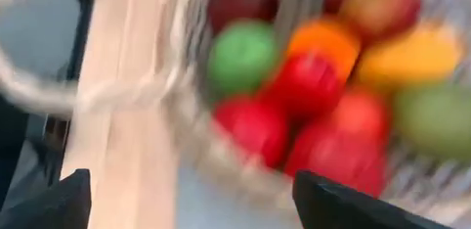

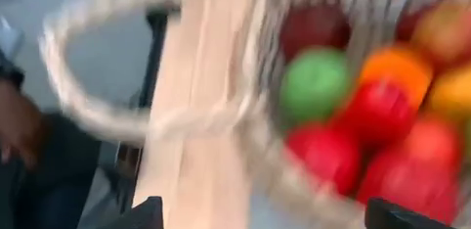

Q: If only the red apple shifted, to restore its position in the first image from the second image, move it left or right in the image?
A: left
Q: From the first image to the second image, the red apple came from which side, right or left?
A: left
